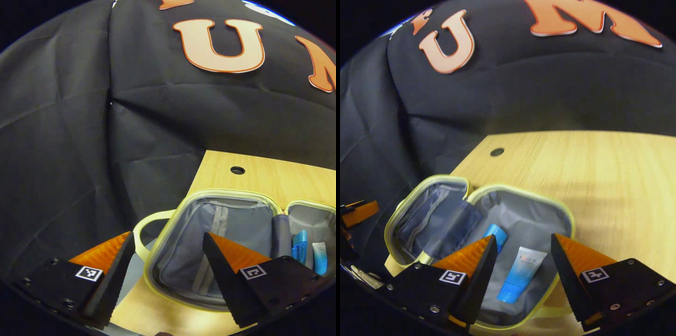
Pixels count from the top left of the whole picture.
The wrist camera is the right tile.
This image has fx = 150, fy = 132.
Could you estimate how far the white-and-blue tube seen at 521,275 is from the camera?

16.5 centimetres

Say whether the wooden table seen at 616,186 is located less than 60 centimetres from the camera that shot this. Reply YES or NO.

YES

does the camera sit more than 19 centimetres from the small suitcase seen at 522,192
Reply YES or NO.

YES

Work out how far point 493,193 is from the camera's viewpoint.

29.6 centimetres

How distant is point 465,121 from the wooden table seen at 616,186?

57.4 centimetres

